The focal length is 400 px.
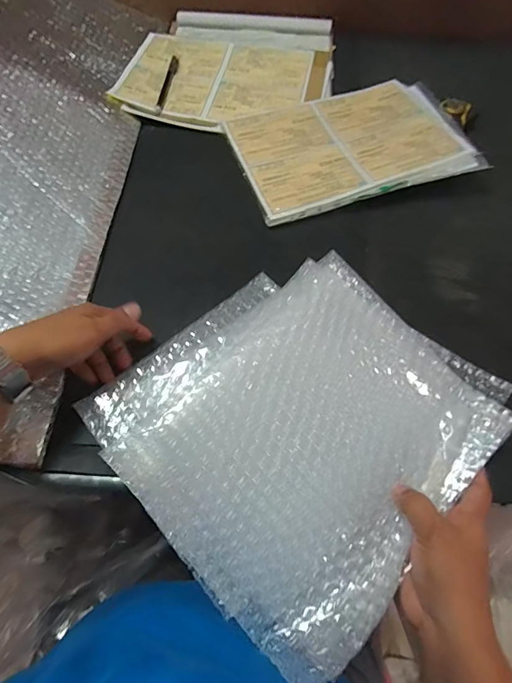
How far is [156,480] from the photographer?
0.306 metres

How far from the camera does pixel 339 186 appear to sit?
541 mm

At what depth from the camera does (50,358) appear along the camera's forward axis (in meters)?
0.337

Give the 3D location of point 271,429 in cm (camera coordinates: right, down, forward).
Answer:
(1.2, 7.1, 32.4)

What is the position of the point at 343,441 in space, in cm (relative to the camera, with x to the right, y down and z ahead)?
(7.2, 8.2, 33.1)

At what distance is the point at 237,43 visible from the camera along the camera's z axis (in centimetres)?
69.6

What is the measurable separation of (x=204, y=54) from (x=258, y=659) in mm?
828

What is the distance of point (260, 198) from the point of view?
53.4 centimetres

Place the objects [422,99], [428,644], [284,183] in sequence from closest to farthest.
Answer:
[428,644], [284,183], [422,99]

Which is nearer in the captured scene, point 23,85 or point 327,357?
point 327,357

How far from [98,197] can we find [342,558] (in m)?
0.503

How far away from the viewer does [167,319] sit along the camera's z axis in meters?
0.465

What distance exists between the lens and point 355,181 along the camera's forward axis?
0.545 meters

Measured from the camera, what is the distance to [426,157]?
548 mm

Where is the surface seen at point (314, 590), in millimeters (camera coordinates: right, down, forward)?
(44, 188, 303)

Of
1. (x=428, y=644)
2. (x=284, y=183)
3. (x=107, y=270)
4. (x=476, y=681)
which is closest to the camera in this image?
(x=476, y=681)

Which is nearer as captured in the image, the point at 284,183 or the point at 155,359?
the point at 155,359

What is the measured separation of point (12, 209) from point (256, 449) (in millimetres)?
413

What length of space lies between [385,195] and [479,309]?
0.185m

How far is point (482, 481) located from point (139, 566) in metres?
0.381

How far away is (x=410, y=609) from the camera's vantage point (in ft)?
0.954

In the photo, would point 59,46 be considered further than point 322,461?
Yes

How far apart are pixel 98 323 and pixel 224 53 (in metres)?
0.587
